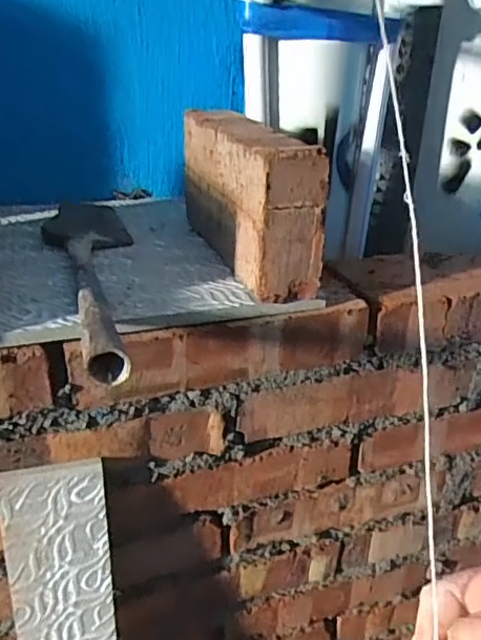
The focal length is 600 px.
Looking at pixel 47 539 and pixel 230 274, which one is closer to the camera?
pixel 47 539

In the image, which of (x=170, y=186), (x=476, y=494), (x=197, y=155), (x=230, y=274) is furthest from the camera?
(x=170, y=186)

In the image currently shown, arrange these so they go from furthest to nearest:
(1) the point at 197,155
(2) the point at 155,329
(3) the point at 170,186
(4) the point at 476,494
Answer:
(3) the point at 170,186 > (4) the point at 476,494 > (1) the point at 197,155 > (2) the point at 155,329

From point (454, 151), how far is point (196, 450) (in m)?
0.411

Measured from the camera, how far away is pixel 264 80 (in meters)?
0.497

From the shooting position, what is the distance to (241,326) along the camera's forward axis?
413 millimetres

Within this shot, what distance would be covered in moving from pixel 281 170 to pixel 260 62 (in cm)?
16.9

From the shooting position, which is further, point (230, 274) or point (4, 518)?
point (230, 274)

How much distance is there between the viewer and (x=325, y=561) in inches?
21.84

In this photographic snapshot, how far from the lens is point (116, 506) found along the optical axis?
0.440 m

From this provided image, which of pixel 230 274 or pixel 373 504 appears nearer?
pixel 230 274

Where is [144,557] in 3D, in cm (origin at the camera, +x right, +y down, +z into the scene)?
(-7.7, 19.0, 47.5)

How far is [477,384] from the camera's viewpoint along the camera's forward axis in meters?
0.520

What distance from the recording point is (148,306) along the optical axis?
1.327 ft

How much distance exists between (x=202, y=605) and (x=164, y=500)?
13.7 cm

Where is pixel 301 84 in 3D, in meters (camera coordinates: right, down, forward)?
(0.059, -0.225, 0.572)

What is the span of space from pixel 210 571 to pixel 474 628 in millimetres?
349

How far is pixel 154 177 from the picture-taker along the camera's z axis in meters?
0.646

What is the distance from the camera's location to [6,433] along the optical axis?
0.387m

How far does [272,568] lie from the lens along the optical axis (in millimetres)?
532

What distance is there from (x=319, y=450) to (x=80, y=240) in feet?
0.858

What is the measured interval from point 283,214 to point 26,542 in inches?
11.09

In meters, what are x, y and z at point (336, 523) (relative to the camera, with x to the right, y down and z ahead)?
(0.088, 0.185, 0.538)
